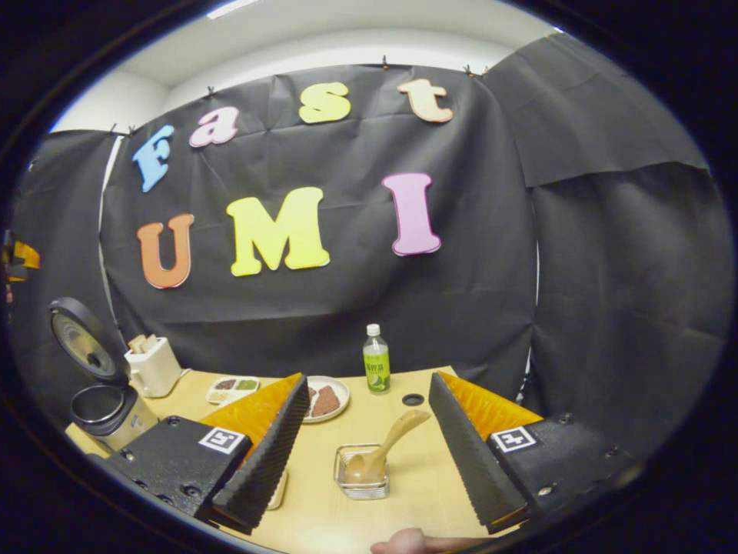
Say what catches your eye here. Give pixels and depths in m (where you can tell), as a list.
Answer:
- white plate (327, 402): 0.530 m
- cooker (108, 411)
- cream toaster (154, 364)
- chopstick holder (360, 484)
- desk (412, 492)
- upright green bottle (377, 368): 0.558 m

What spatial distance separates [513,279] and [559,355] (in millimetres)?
366

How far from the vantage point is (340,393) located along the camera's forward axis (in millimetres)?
568

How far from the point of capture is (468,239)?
0.795 meters

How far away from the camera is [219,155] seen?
71.4 cm

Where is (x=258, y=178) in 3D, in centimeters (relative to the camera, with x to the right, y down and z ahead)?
(-39.4, -40.2, 75.6)

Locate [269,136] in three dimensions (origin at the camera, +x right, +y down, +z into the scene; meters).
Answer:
(-0.374, -0.606, 0.733)

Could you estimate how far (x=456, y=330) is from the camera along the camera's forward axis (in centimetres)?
82.6

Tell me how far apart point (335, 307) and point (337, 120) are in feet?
2.588

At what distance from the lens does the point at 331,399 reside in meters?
0.540

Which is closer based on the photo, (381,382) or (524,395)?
(381,382)

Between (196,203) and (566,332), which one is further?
(196,203)

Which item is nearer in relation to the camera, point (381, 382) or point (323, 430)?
point (323, 430)

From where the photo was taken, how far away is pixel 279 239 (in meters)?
0.792

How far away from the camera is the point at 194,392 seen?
1.793 feet

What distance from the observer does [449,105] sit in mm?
737

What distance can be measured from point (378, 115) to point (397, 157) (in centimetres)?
23.1

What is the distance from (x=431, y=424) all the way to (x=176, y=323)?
0.960 m
